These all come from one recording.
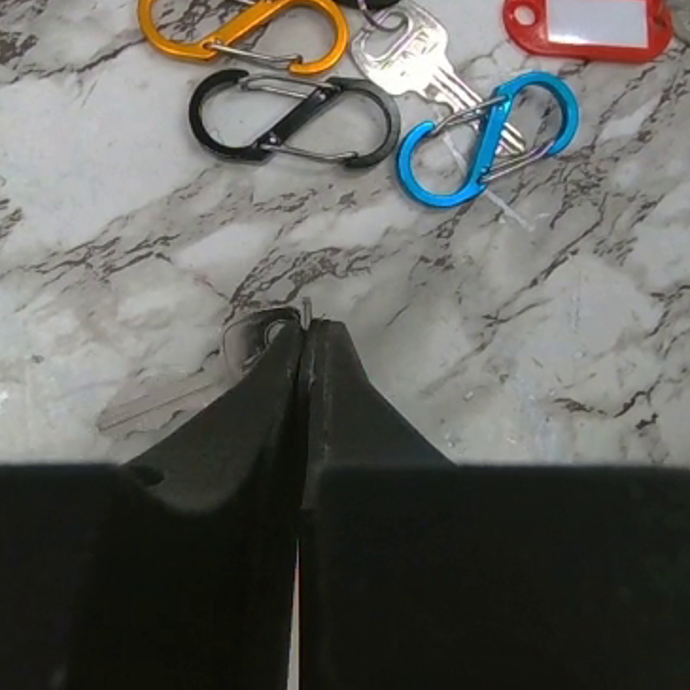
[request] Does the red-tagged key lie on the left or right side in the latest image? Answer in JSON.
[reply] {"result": "right"}
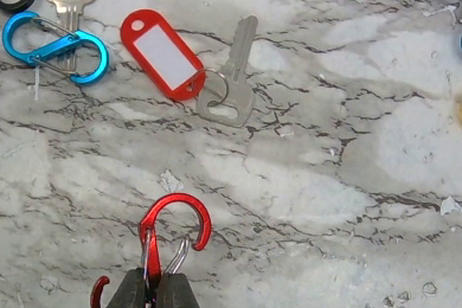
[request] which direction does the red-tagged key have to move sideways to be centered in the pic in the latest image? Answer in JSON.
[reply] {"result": "right"}
